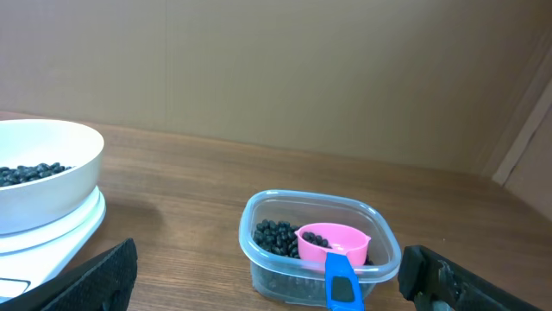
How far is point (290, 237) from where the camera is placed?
0.313 m

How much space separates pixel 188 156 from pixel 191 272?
0.276 m

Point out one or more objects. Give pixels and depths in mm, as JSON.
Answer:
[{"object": "tub", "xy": [291, 269], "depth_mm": 242}]

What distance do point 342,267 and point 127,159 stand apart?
1.391ft

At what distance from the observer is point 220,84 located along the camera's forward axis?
58.5cm

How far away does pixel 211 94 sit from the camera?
59.4cm

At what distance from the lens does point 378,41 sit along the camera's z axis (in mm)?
546

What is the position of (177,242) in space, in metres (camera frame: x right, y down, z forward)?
(-0.117, 0.107, 0.341)

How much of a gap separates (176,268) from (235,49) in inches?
16.41

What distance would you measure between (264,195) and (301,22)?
0.369m

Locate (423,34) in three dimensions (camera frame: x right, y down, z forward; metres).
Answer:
(0.293, -0.235, 0.539)

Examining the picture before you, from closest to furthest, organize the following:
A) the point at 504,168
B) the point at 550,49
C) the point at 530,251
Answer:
the point at 530,251 → the point at 550,49 → the point at 504,168

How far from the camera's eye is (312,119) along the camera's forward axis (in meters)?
0.615

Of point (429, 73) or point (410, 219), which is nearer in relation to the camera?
point (410, 219)

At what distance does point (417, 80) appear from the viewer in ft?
1.892

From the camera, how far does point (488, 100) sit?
0.592 metres

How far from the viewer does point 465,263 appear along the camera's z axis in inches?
15.00

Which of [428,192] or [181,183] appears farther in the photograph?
[428,192]
